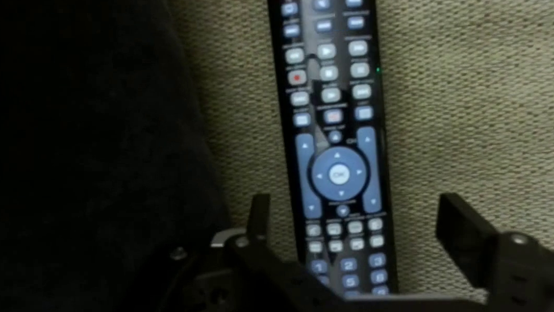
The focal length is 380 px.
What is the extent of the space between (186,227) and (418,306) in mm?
74

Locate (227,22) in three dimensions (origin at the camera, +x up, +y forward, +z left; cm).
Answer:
(6.7, 19.3, 2.5)

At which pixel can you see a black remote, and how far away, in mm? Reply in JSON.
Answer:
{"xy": [338, 174], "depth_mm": 173}

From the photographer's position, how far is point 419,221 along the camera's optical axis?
19.8 centimetres

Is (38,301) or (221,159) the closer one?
(38,301)

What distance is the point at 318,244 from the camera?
6.96 inches

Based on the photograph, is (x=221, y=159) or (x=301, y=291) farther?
(x=221, y=159)

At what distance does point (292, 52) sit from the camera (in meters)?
0.169

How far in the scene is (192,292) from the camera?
0.111 meters

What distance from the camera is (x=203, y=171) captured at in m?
0.138

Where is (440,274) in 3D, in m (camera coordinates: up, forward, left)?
(-0.062, 0.198, -0.086)

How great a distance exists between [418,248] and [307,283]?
0.415ft

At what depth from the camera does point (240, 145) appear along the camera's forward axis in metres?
0.197

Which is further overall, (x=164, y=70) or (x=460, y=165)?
(x=460, y=165)

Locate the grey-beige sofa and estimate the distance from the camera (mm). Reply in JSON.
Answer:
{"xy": [497, 102], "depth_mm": 189}

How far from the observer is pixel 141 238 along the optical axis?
111 mm

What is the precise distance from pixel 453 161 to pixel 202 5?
0.149 metres

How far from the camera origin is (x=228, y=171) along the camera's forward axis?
19.9cm

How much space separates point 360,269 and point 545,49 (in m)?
0.143
